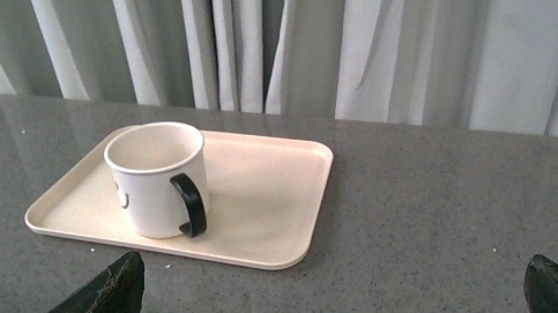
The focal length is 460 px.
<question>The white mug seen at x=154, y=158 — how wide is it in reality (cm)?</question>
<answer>I'd estimate 8.3 centimeters.</answer>
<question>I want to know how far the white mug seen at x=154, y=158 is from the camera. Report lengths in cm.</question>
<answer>49.5 centimeters, roughly.</answer>
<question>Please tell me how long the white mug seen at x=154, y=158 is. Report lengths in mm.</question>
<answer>close to 119 millimeters</answer>
